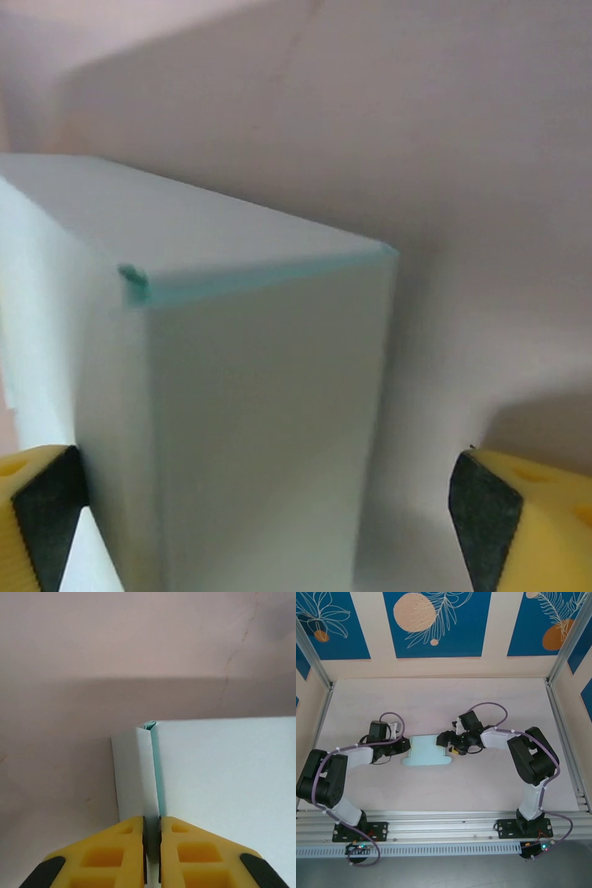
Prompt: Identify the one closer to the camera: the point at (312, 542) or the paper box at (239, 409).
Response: The paper box at (239, 409) sits closer.

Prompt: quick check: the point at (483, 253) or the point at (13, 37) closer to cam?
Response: The point at (483, 253) is nearer.

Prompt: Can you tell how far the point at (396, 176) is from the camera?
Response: I'd say 9.6 centimeters.

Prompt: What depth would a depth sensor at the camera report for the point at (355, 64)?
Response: I'd say 9.7 centimeters.

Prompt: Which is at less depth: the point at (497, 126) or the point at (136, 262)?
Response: Pretty sure it's the point at (136, 262).

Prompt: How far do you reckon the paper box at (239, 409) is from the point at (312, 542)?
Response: ~4.4 centimeters

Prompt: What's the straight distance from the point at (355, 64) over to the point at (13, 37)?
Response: Around 18.9 centimeters, point to point.

